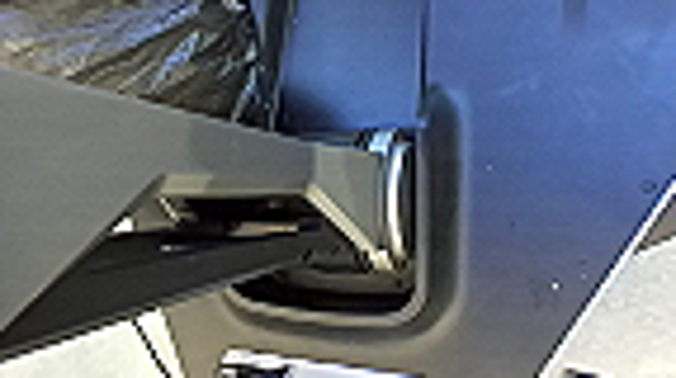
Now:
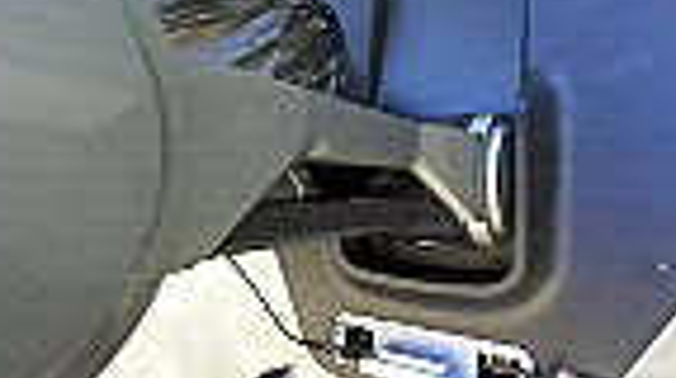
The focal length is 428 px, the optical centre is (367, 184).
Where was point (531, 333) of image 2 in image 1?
[433, 361]
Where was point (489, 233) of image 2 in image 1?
[390, 260]
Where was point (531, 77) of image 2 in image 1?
[431, 92]
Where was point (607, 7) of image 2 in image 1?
[501, 25]
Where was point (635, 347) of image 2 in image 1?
[531, 370]
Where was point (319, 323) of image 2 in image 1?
[202, 366]
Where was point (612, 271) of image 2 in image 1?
[509, 293]
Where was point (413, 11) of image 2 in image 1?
[308, 15]
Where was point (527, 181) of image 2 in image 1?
[426, 202]
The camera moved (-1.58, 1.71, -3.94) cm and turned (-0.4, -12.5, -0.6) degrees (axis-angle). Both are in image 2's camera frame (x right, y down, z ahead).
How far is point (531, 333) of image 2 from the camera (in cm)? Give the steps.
In image 1: (433, 361)
Lens distortion: small
Without the rotation = (433, 361) rotated by (0.4, 12.5, 0.6) degrees = (531, 369)
Parallax in y = 369 - 333 = 36 px
Pixels from centre = 369 - 184 = 185 px
Depth = (focal length * move down - pixels from centre * move ahead) / parallax = (428 * 1.71 - 185 * (-3.94)) / 36 = (731.88 - (-728.9)) / 36 = 1460.78 / 36 = 40.6 cm
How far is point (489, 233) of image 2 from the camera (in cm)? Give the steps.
In image 1: (390, 260)
Lens distortion: small
Without the rotation = (390, 260) rotated by (0.4, 12.5, 0.6) degrees = (485, 260)
Parallax in y = 260 - 233 = 27 px
Pixels from centre = 260 - 184 = 76 px
Depth = (focal length * move down - pixels from centre * move ahead) / parallax = (428 * 1.71 - 76 * (-3.94)) / 27 = (731.88 - (-299.44)) / 27 = 1031.32 / 27 = 38.2 cm
